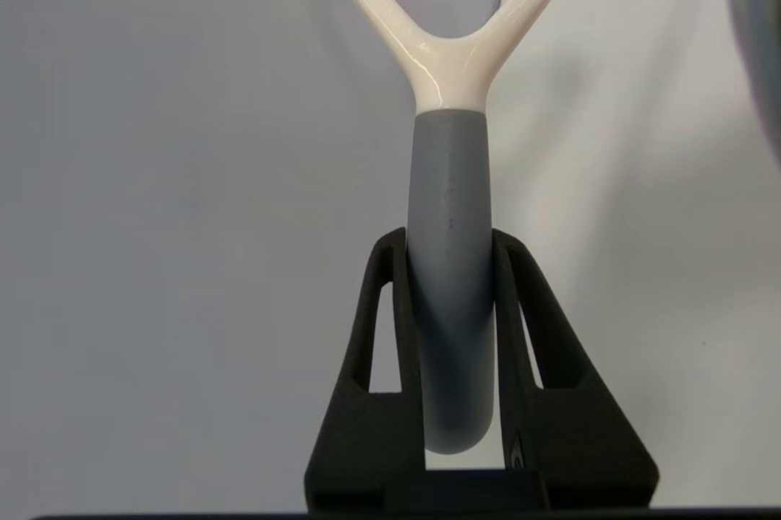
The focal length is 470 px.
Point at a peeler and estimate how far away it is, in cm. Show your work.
Position in the image: (449, 237)
Edges: (452, 38), (452, 453)
Span in the image = 453 − 38 = 415 px
Physical span ≈ 9.9 cm
Distance = focal length × physical span / span in the image = 470 × 9.9 / 415 = 11.2 cm
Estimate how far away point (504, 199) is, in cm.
23.3
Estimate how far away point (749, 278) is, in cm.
16.0
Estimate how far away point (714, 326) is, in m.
0.171
